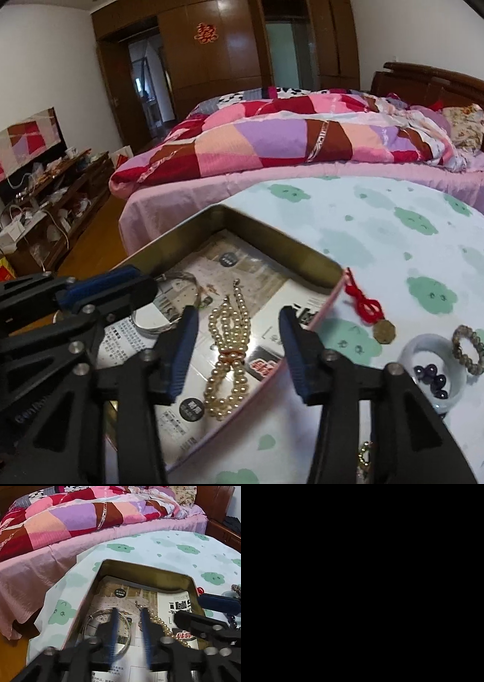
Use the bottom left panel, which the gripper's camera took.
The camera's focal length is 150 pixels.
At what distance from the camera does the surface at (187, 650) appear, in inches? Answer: Around 2.9 in.
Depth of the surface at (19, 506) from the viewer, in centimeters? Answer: Roughly 104.7 cm from the viewpoint.
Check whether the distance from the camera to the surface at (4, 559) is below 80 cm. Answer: yep
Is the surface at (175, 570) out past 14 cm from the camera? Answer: yep
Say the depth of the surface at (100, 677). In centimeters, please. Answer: That's 13.1 cm.
